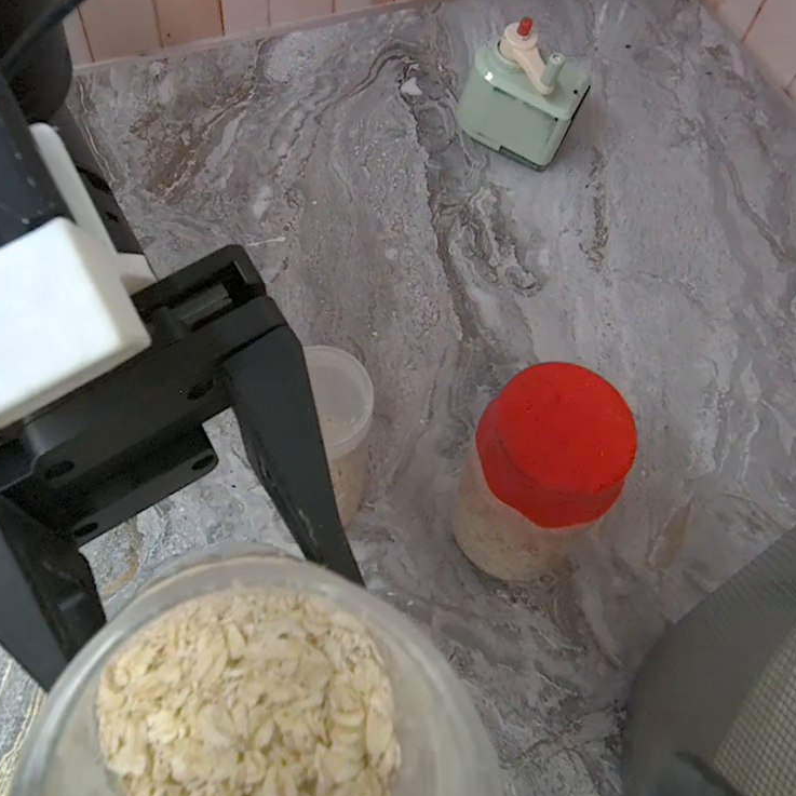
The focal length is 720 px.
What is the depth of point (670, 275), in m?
0.537
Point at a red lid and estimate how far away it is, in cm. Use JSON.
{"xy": [556, 437], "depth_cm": 33.2}
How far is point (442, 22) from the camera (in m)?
0.679
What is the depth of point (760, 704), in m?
0.286
